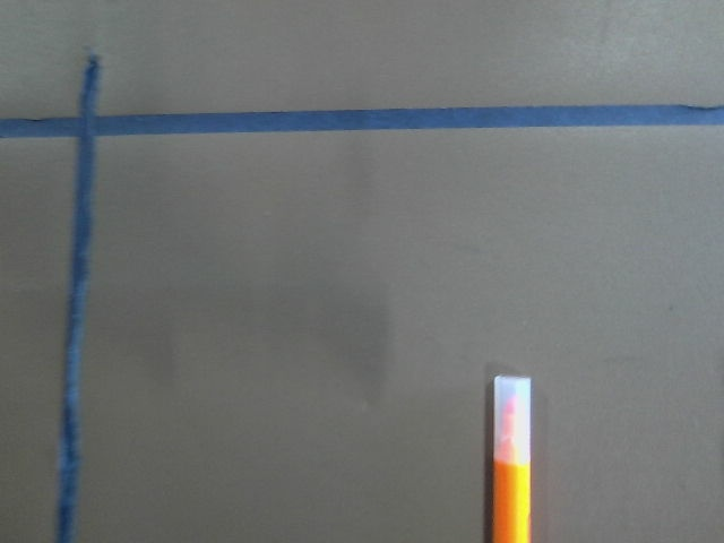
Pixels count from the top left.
Query: In this photo, does pixel (442, 35) lie less than 0.4m from the point the shot was taken from? Yes or no?
Result: Yes.
Query: Tell me how far into the scene pixel (595, 161) sits, measured from the camera.
Result: About 0.251m.
Query: how far away is pixel (388, 130) from the camera in this shot
Result: About 0.257m.
Query: Depth to pixel (634, 413), please.
Result: About 0.242m.
Query: Along the viewing direction, how far away is pixel (7, 353)?
Result: About 0.258m.
